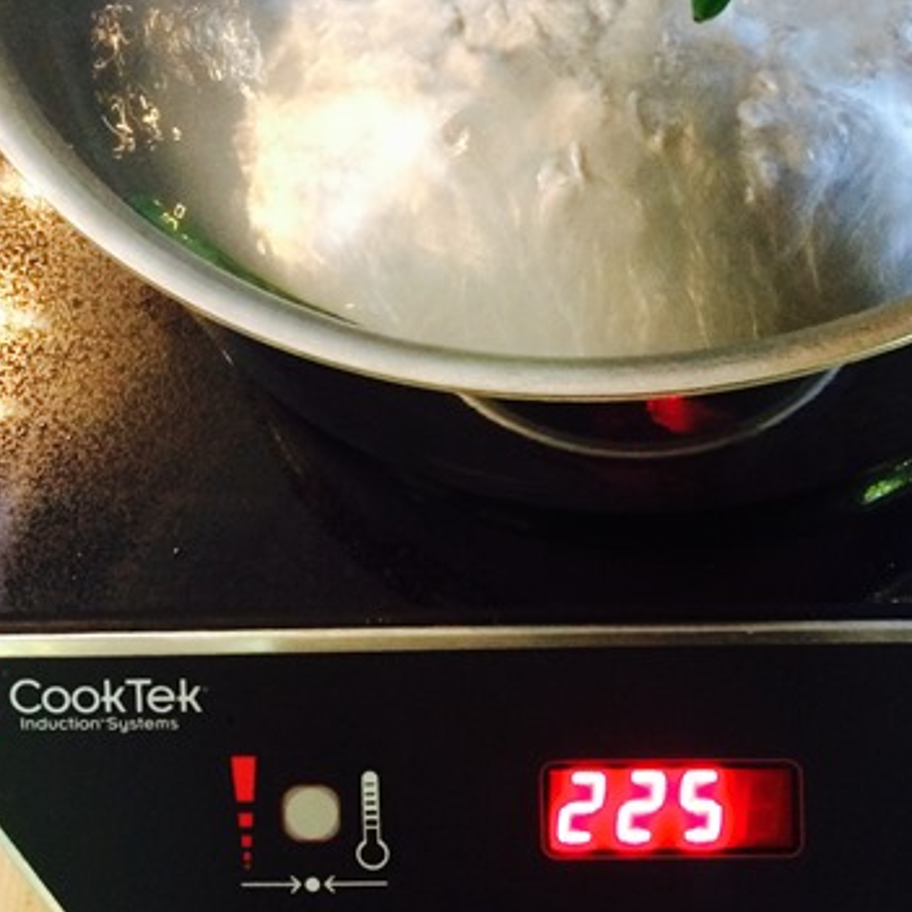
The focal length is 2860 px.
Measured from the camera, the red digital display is 60.5 centimeters away.
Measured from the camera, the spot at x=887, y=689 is 58.9 centimeters away.
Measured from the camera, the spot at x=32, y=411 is 62.7 centimeters away.
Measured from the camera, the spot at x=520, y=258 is 63.2 centimeters away.
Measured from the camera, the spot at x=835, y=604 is 58.4 centimeters away.
